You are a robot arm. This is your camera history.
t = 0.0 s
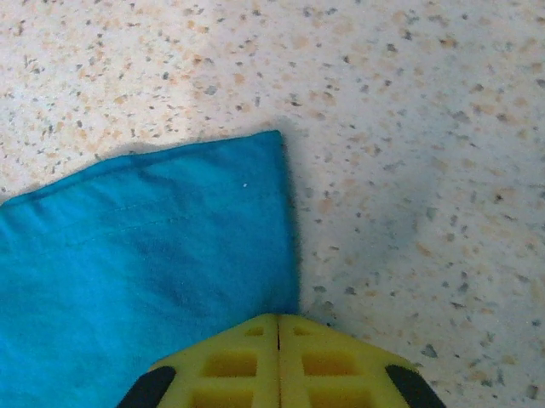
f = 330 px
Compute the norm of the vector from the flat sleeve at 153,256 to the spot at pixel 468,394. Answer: roughly 9.5cm
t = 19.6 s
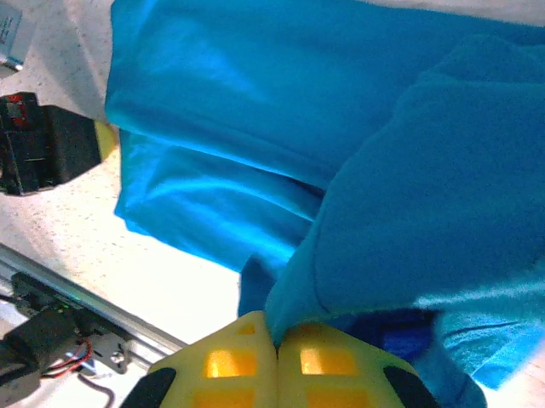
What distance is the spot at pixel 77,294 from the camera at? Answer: About 42.2cm.
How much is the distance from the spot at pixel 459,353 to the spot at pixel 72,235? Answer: It's about 39.8cm.
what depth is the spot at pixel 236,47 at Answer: Close to 22.9cm.
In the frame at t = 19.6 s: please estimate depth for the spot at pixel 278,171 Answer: It's roughly 24.5cm from the lens.
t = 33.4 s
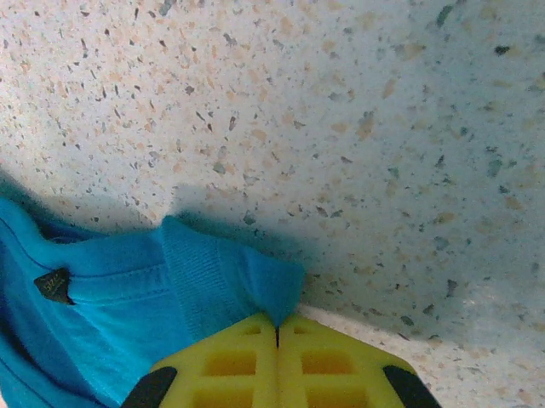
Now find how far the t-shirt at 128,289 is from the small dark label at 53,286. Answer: Looks like 3.2cm.
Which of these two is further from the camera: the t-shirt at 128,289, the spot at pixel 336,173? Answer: The t-shirt at 128,289 is deeper.
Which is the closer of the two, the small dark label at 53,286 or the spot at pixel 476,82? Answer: Going with the spot at pixel 476,82.
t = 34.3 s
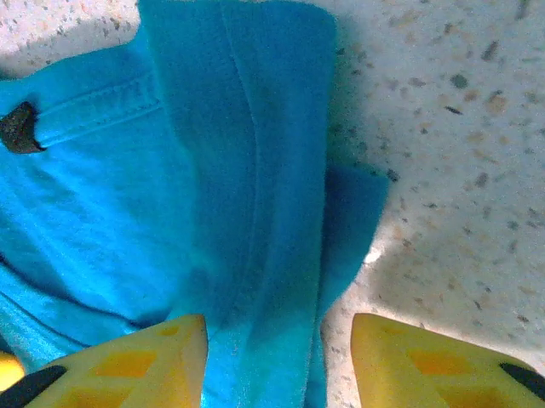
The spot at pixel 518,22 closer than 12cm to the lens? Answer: yep
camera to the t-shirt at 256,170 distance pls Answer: Around 8.3cm.
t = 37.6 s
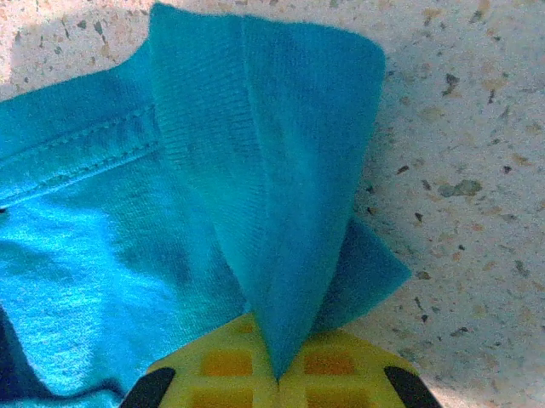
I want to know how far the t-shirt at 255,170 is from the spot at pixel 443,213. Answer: Close to 4.3cm.
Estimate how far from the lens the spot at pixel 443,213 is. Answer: The camera is 7.0cm from the spot at pixel 443,213.
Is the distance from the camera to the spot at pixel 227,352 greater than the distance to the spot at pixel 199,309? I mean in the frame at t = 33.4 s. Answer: nope
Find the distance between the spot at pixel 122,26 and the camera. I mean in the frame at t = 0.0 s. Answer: Roughly 11.5cm.
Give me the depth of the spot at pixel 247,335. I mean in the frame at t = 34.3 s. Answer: Its depth is about 9.7cm.
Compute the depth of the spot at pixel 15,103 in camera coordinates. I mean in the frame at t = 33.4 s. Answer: Its depth is about 13.3cm.
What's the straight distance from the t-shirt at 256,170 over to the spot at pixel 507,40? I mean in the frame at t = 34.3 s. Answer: Close to 5.7cm.
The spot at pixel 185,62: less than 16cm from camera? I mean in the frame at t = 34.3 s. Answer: yep
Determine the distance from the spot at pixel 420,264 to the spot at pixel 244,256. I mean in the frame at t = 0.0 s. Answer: roughly 4.8cm
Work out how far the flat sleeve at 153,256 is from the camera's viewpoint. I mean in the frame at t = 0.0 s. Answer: Its depth is about 10.5cm.
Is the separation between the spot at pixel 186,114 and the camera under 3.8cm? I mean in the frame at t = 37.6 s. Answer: nope
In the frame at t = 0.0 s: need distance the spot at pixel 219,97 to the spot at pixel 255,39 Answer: 2.1cm
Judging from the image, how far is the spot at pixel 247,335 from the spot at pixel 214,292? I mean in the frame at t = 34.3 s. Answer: Around 1.6cm, point to point.
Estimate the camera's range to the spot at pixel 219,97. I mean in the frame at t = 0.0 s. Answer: Approximately 10.4cm.
